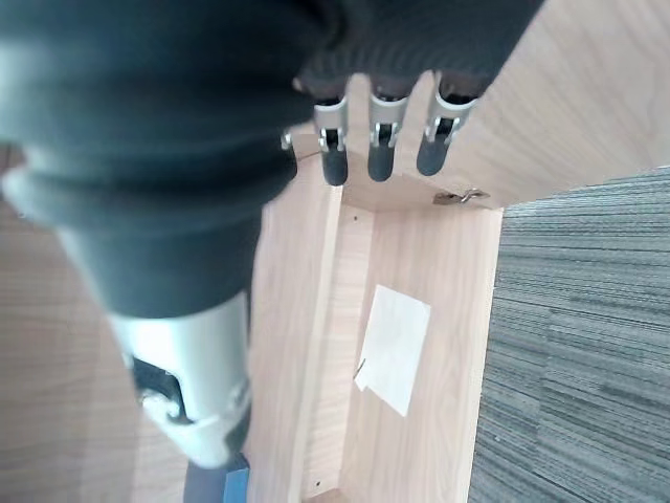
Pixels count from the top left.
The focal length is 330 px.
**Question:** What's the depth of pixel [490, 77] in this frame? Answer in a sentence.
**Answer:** Relative to the camera, pixel [490, 77] sits at a depth of 9.5 cm.

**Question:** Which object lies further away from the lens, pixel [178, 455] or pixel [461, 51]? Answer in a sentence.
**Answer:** Between pixel [178, 455] and pixel [461, 51], the object deeper in the scene is pixel [178, 455].

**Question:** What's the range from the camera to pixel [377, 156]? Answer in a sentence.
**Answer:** Along the camera's viewing axis, pixel [377, 156] is 18.4 cm out.

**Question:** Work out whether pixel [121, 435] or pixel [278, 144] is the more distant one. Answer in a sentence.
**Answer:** Comparing how far pixel [121, 435] and pixel [278, 144] are from the camera, the farther is pixel [121, 435].

